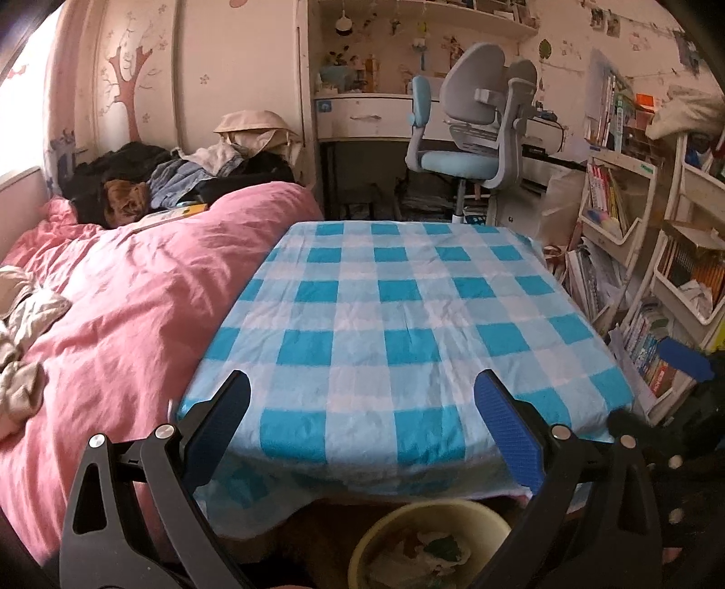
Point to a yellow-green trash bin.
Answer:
[428, 539]

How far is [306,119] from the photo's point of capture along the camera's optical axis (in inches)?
37.07

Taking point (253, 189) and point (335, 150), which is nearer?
point (253, 189)

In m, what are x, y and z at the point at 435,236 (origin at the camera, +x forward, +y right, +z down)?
(0.528, 0.146, -0.115)

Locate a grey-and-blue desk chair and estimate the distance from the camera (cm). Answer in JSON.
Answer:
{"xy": [471, 132], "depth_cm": 74.4}

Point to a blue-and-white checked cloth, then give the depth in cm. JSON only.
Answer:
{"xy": [389, 317], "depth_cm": 33.1}

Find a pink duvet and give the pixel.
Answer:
(118, 313)

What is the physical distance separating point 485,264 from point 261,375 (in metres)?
0.38

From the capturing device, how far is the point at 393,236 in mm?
530

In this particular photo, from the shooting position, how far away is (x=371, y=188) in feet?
5.19

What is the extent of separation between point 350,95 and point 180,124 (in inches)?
31.40

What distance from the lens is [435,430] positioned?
0.657 feet

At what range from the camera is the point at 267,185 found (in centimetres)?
71.4

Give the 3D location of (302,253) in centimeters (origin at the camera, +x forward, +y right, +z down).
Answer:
(47.0, -9.9, -7.0)

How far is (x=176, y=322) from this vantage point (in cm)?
27.0

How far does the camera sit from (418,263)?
43.9 centimetres

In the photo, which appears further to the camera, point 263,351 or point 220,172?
point 220,172

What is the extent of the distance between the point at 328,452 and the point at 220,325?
0.21 m

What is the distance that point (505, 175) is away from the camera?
27.91 inches

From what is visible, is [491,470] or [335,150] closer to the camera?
[491,470]

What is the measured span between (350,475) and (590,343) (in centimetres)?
31.7
